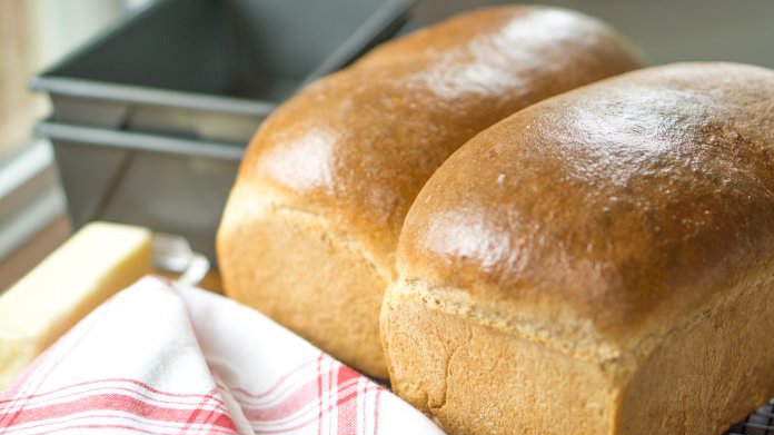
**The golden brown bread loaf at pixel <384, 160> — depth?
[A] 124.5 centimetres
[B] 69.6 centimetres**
B

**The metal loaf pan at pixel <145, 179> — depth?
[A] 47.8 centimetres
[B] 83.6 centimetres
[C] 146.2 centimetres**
B

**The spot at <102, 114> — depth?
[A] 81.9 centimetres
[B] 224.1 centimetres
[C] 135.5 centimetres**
A

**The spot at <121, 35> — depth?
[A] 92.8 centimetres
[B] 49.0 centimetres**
A

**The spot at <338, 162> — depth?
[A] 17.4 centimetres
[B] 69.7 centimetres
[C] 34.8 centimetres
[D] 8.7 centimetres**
B

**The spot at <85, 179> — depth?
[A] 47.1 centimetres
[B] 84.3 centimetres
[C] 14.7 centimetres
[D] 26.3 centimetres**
B

